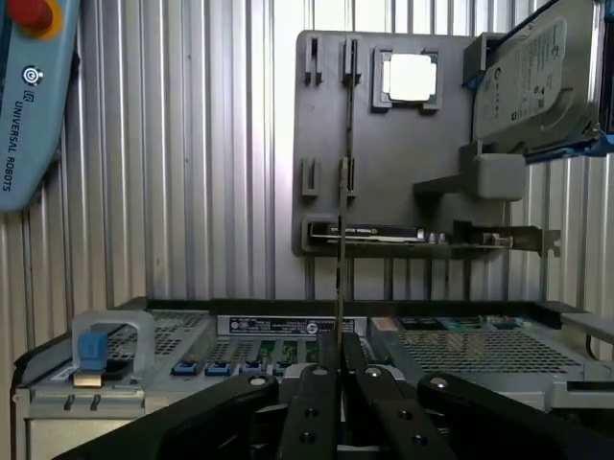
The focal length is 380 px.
The distance from the camera to the surface at <409, 271> is thirty-eight centimetres.
The depth of the surface at <26, 333> is thirty-seven centimetres.
The picture puts the surface at <585, 221> at a depth of thirty-eight centimetres.
The surface at <309, 326> appears at a camera distance of thirty-six centimetres.
The range from the camera to the surface at <41, 171> is thirty-four centimetres.
The 3D distance between the surface at <309, 326> and the surface at <585, 221> comes to thirty centimetres.
The depth of the surface at <451, 223> is thirty-seven centimetres.
The z-distance from the camera to the surface at <489, 35> is thirty-three centimetres.
